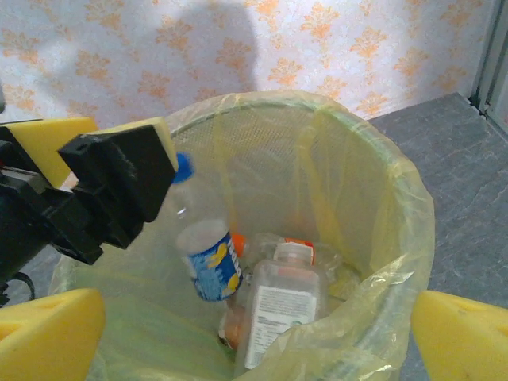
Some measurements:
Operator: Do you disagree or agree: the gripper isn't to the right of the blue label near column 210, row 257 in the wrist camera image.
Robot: disagree
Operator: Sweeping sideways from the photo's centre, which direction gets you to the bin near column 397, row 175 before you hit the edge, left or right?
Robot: right
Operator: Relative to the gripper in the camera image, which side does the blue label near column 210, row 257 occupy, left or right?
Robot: left
